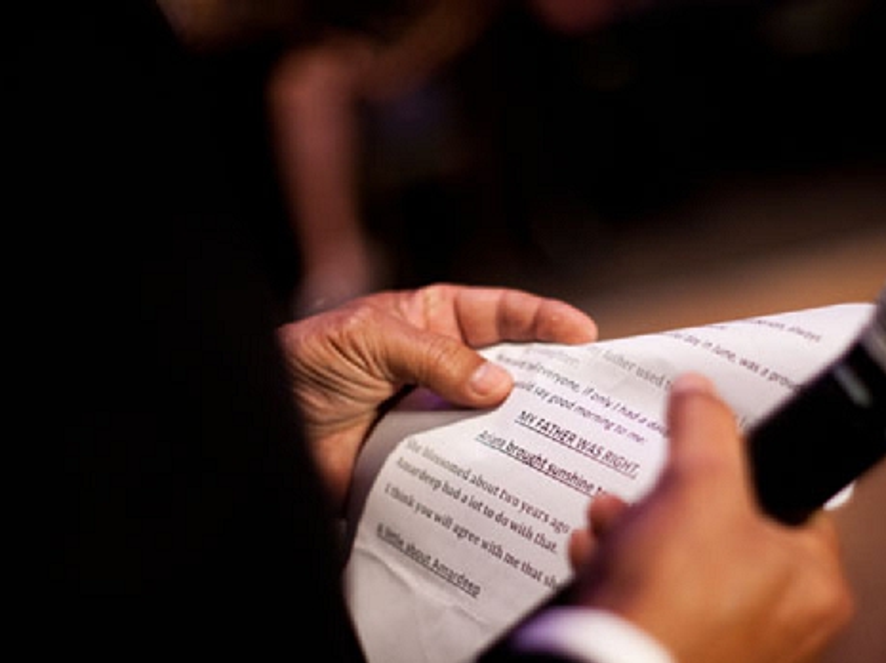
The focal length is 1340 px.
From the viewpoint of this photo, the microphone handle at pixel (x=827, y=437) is 39.6 centimeters away.
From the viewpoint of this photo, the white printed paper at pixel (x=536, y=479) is 50.5 centimeters away.
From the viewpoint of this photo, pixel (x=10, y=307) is 33.6 centimeters away.
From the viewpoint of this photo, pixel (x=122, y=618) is 33.8 centimeters away.
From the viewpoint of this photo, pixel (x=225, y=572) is 35.2 centimeters away.
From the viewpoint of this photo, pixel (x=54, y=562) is 33.3 centimeters away.
